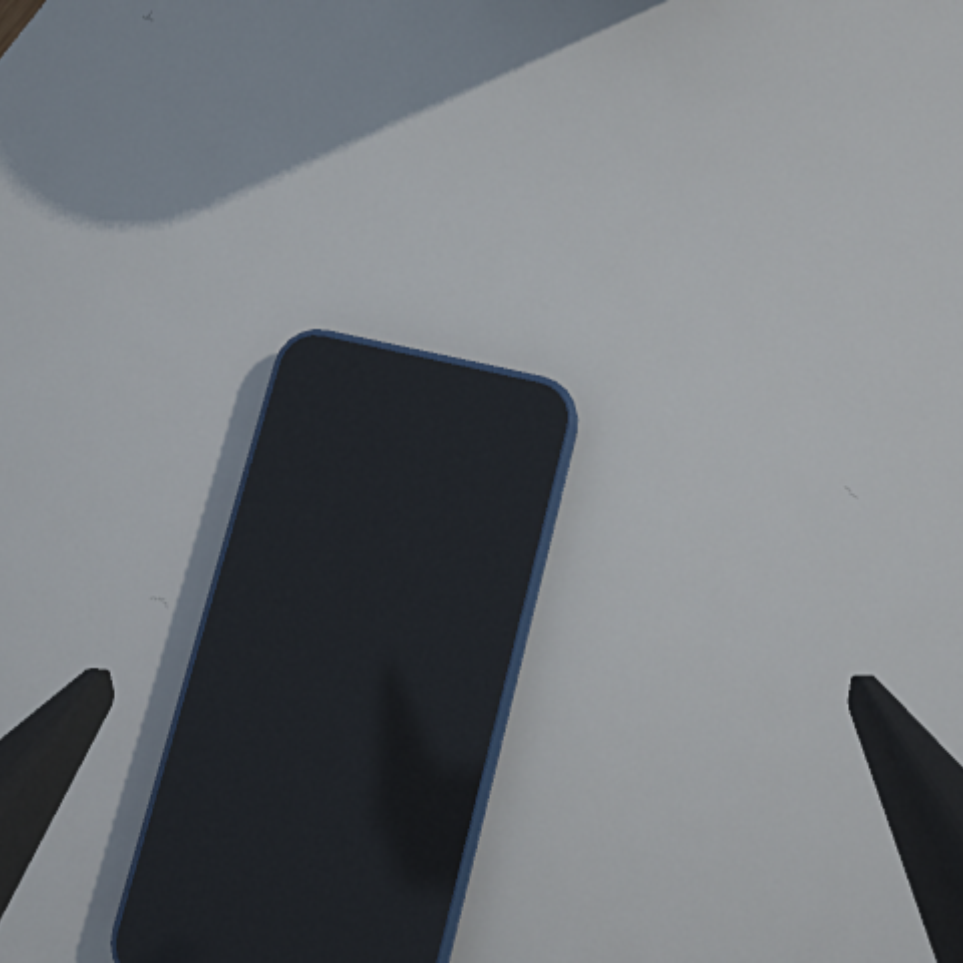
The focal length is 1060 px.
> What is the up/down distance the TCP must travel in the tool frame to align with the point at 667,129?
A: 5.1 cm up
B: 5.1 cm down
A
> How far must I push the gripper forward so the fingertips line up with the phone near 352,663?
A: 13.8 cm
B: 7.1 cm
B
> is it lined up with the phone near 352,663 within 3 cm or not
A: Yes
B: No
B
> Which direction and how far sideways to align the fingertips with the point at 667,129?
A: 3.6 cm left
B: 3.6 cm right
B
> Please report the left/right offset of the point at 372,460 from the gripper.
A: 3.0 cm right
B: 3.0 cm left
B
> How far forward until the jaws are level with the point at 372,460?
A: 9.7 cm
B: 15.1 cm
A
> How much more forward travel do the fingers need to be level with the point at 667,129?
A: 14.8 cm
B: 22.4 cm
A
